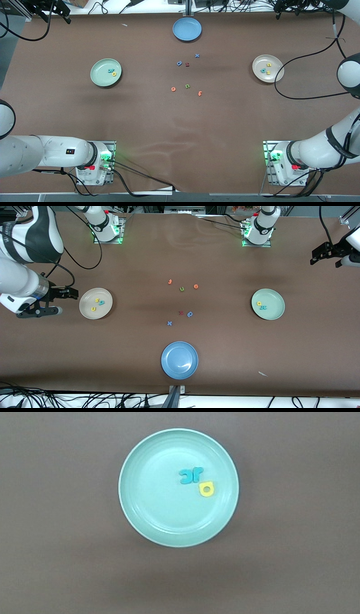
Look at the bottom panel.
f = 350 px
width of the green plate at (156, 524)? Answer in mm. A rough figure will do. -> 199
